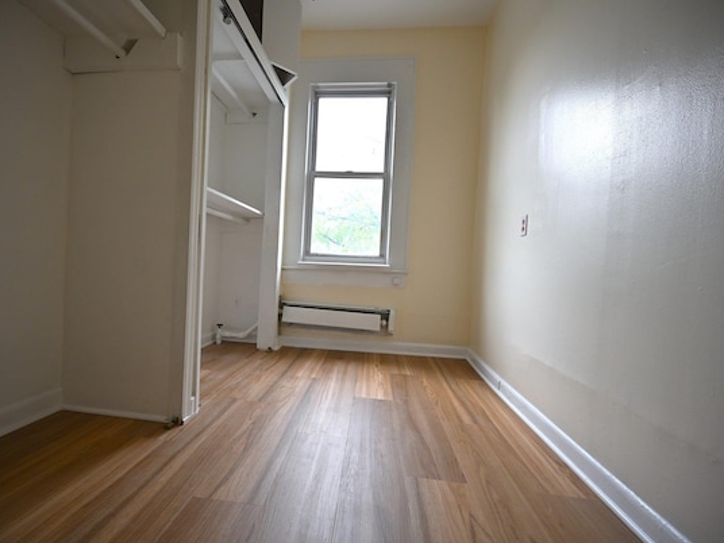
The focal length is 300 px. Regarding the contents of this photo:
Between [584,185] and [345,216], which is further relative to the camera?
[345,216]

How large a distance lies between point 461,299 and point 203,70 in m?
2.43

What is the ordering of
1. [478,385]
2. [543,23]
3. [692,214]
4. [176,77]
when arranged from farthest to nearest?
[478,385], [543,23], [176,77], [692,214]

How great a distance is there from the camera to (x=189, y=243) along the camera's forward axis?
1241 millimetres

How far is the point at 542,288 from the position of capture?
156cm

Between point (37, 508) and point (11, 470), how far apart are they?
26cm

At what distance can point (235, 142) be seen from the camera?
2.65 meters

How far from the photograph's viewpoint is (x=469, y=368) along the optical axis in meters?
2.48

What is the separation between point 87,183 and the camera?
1.24m

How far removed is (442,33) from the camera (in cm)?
274

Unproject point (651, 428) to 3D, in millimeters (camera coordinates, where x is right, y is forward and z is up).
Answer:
(810, 936, -444)

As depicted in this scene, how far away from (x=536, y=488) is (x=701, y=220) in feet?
3.04

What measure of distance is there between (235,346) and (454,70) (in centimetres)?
309

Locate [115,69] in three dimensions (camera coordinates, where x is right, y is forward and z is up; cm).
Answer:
(-106, 121, 86)

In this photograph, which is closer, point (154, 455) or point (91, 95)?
point (154, 455)

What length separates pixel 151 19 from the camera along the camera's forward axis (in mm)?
1105

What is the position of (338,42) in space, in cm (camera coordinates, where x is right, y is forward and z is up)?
(-23, 276, 210)

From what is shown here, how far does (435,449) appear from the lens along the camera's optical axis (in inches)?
49.6

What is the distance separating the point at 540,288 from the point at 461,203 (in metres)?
1.36

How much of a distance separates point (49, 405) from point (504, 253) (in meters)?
2.53

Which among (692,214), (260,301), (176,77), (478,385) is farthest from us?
(260,301)

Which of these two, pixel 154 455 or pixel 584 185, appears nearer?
pixel 154 455

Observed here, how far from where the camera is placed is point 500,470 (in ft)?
3.81
